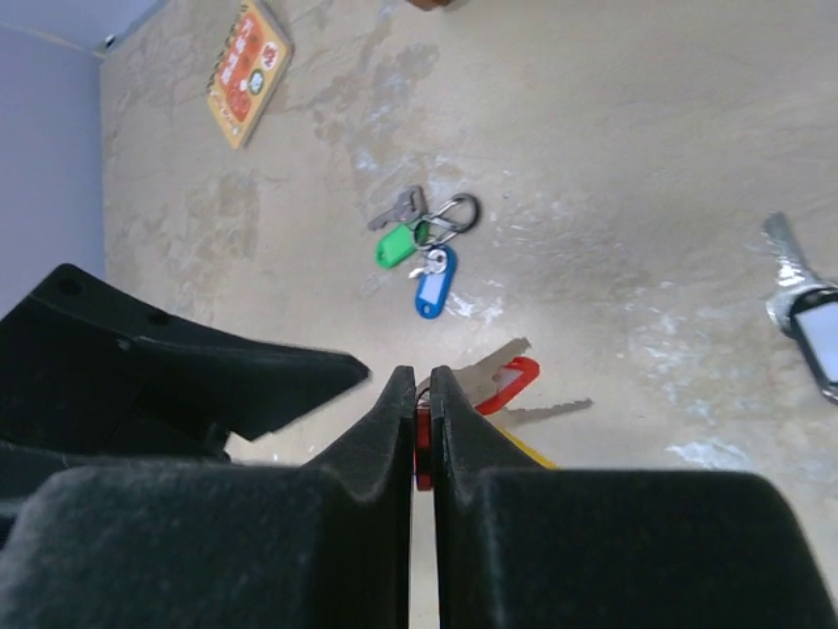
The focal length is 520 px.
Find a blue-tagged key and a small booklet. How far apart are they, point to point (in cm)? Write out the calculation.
Blue-tagged key: at (435, 285), depth ≈ 32.9 cm
Small booklet: at (254, 58), depth ≈ 44.1 cm
Gap in the image plane ≈ 25.6 cm
Depth gap = 44.1 - 32.9 = 11.2 cm
Total distance = √(gap in the image plane² + depth gap²) = √(25.6² + 11.2²) = 27.9 cm
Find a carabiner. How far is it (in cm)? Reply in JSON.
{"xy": [452, 228], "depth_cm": 31.7}
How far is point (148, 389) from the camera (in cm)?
19.8
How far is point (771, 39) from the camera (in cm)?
21.1
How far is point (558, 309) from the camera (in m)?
0.278
